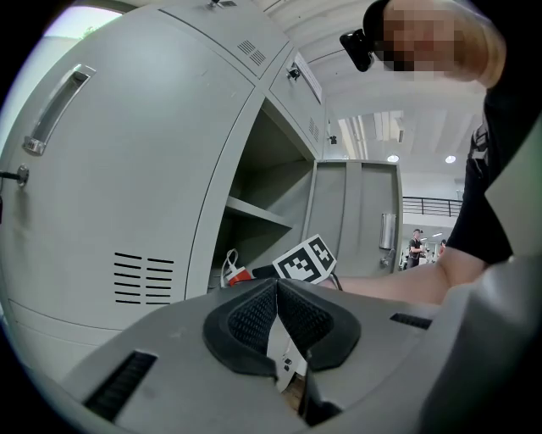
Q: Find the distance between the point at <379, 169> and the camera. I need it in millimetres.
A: 291 millimeters
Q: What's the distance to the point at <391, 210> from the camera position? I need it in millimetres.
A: 262 millimeters
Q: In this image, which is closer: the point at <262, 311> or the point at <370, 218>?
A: the point at <262, 311>
